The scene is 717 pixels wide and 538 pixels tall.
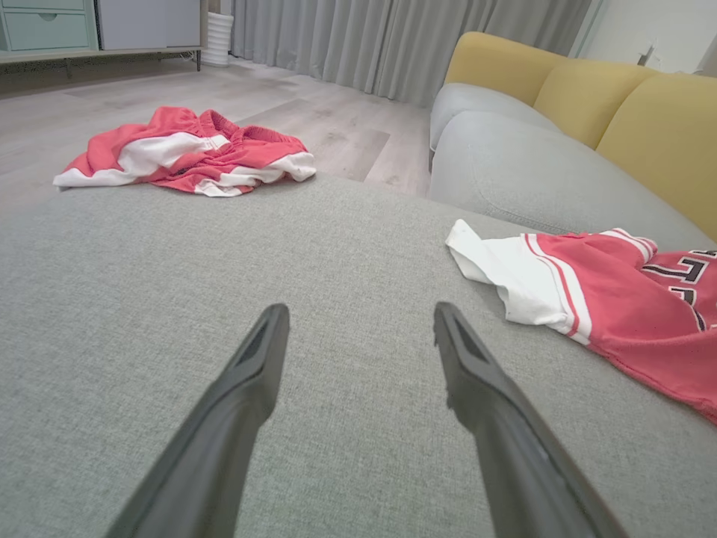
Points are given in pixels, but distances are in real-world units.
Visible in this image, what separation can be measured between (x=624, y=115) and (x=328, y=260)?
1.575 m

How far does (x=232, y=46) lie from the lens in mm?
3570

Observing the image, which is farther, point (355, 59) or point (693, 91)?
point (355, 59)

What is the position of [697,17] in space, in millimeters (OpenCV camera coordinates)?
(1490, -1111, 1542)

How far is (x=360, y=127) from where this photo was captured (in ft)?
7.518

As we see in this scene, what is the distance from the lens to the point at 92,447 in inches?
6.11

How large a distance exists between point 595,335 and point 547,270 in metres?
0.071

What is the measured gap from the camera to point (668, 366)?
0.796 ft

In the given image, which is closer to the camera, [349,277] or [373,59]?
[349,277]

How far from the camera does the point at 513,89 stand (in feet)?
8.184

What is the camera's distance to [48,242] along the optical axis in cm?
25.5

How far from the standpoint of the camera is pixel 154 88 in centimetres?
203.0

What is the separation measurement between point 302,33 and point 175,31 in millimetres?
1489

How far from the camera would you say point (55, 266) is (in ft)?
0.766

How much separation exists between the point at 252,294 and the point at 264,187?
182 millimetres

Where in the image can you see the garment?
[703,321]

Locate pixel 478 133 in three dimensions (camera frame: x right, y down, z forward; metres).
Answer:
(0.355, -0.401, 1.090)

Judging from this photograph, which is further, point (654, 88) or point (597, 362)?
point (654, 88)
